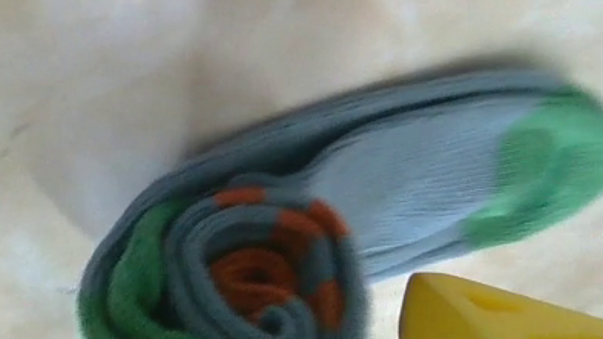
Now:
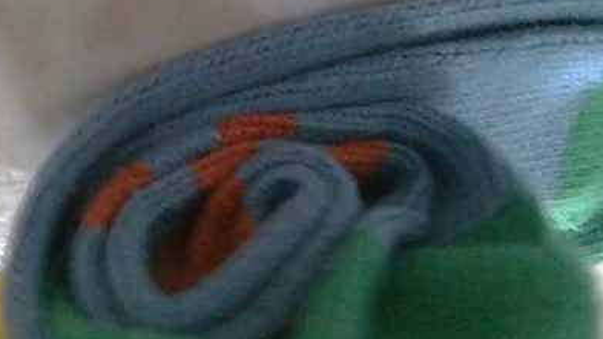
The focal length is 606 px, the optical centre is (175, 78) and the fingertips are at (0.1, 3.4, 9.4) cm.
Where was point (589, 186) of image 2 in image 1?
[512, 185]
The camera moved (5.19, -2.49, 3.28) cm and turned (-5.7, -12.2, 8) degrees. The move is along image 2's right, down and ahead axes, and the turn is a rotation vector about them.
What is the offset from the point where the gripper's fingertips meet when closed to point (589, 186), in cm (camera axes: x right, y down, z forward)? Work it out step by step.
Match in image 1: (512, 185)
Lens distortion: small
Corrected for the turn = (512, 185) rotated by (5.7, 12.2, -8) degrees = (712, 71)
Disparity in x = 712 − 589 = 123 px
Pixels from centre = 712 − 175 = 537 px
Depth = (focal length × move right − pixels from centre × move ahead) / disparity = (606 × 5.19 − 537 × 3.28) / 123 = (3145.14 − 1761.36) / 123 = 1383.78 / 123 = 11.3 cm
Right of the camera = (x − centre x) × depth / focal length = (589 − 175) × 11.3 / 606 = 7.7 cm
Down from the camera = (y − centre y) × depth / focal length = (186 − 78) × 11.3 / 606 = 2.0 cm
From the fingertips = (right, down, depth) − fingertips = (7.7, 2.0, 11.3) − (0.1, 3.4, 9.4) = (7.6, -1.4, 1.9) cm
Between the fingers? no
